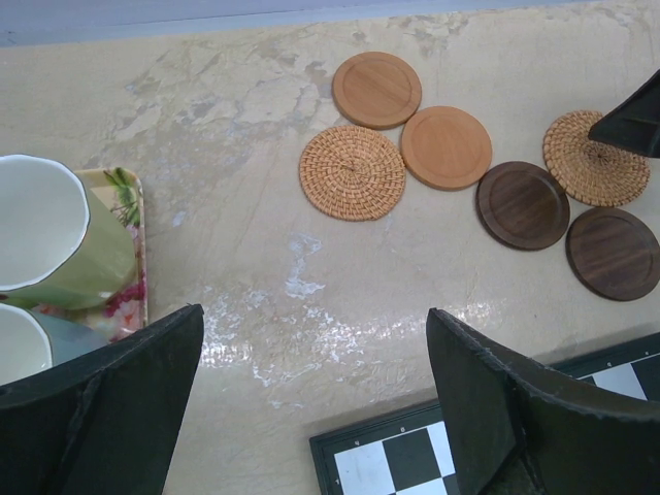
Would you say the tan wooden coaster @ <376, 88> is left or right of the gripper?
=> Right.
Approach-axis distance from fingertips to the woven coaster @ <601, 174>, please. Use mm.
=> About 235 mm.
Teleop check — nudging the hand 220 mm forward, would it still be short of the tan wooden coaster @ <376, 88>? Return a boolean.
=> True
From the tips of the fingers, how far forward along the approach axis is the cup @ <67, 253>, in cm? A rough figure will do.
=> About 8 cm.
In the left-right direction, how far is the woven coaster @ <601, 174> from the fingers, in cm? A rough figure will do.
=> Right: 27 cm.
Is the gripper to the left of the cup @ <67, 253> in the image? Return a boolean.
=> False
